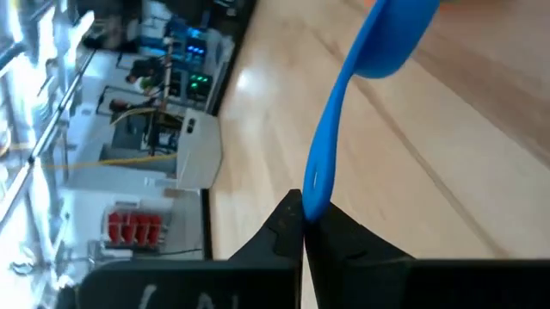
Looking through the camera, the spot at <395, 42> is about 10.6 centimeters away.
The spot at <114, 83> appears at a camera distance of 442.8 centimeters.
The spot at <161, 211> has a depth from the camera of 481.8 centimeters.
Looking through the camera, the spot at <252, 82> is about 55.0 centimeters away.
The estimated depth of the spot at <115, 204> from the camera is 457.3 centimeters.
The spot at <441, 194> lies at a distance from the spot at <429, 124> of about 4.7 centimeters.
